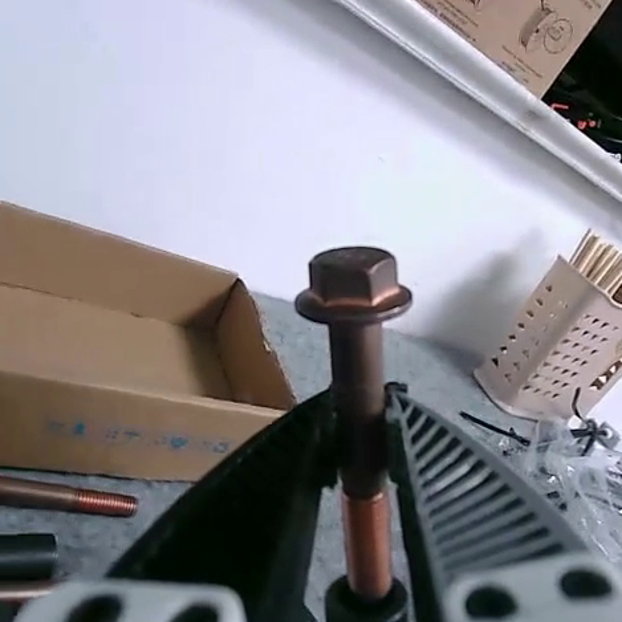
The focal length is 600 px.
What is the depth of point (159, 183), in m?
0.45
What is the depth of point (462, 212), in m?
0.60
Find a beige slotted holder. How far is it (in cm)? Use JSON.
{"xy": [570, 341], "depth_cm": 61.2}
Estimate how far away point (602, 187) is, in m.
0.66
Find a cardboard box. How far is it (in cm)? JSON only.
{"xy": [114, 357], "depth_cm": 35.0}
